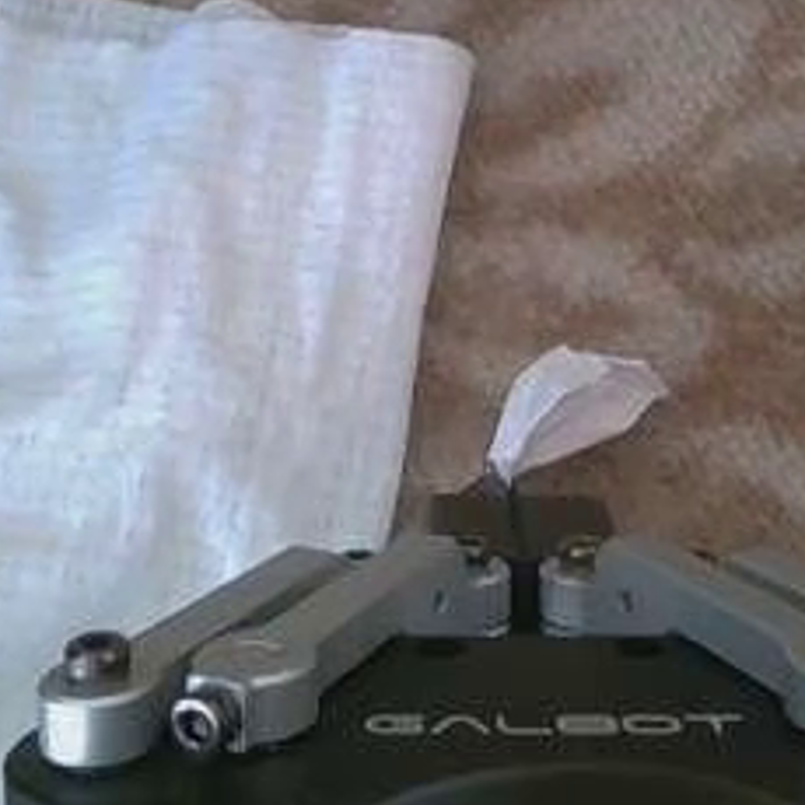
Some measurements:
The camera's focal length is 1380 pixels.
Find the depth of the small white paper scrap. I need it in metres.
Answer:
Approximately 0.237 meters.
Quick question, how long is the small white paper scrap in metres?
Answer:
Approximately 0.031 meters.
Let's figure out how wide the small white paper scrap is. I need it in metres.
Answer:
Approximately 0.017 meters.
